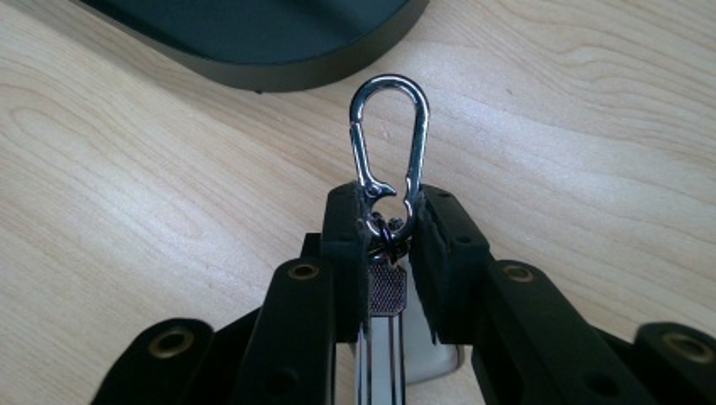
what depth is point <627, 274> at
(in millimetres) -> 156
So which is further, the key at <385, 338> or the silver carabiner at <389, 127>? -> silver carabiner
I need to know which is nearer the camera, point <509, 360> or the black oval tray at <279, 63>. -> point <509, 360>
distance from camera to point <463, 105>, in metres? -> 0.160
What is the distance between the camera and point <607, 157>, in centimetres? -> 15.8
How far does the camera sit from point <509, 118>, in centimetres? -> 15.9
